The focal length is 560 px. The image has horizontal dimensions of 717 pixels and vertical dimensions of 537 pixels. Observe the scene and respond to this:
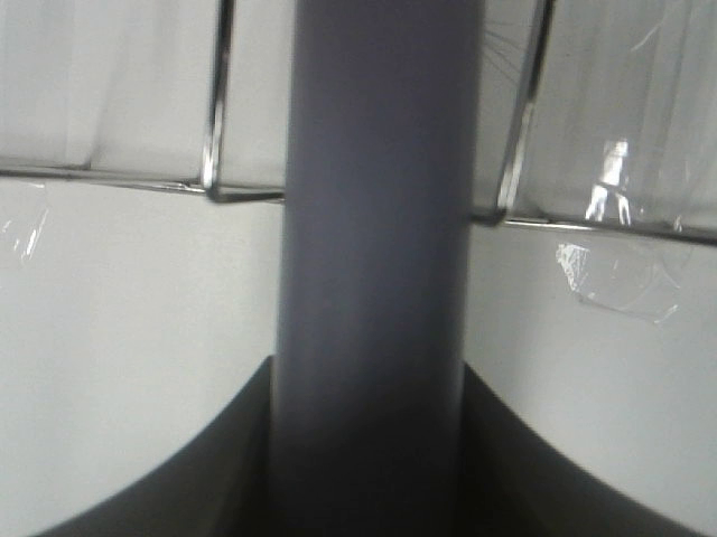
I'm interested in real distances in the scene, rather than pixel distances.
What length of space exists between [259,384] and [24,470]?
15.6 centimetres

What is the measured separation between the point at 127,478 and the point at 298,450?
149mm

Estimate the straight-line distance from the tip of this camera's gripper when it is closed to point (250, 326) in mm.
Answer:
79

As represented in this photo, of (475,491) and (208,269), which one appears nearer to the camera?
(475,491)

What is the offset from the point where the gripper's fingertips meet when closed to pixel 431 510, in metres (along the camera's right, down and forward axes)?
(0.011, 0.008, -0.035)

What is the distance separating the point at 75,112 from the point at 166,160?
1.26 inches

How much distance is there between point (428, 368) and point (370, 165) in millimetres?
31

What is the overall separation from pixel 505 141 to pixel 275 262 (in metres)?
0.084

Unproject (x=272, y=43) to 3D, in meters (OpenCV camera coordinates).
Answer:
(-0.027, -0.064, 0.174)

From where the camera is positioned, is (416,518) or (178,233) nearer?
(416,518)

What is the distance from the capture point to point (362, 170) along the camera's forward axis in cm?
8.1

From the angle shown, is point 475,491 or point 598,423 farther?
point 598,423

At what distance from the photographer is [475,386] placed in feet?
0.330

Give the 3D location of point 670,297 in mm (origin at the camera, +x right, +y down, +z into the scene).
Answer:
(99, 15, 180)

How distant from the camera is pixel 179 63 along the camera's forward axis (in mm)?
177

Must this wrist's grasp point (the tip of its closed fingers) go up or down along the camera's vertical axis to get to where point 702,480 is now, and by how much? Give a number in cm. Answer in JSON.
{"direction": "down", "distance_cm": 4.7}

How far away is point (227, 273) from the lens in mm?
187

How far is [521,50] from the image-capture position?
16.9 centimetres

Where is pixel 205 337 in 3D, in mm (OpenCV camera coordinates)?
(-52, 30, 191)

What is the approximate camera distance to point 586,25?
16.7 cm

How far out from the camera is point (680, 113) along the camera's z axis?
0.170 metres

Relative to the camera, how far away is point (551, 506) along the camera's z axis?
0.066 m

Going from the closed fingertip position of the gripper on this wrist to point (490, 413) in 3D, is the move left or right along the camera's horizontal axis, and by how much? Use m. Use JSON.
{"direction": "right", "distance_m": 0.021}

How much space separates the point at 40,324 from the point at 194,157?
80 millimetres

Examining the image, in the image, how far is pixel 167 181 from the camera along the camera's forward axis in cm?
18.2
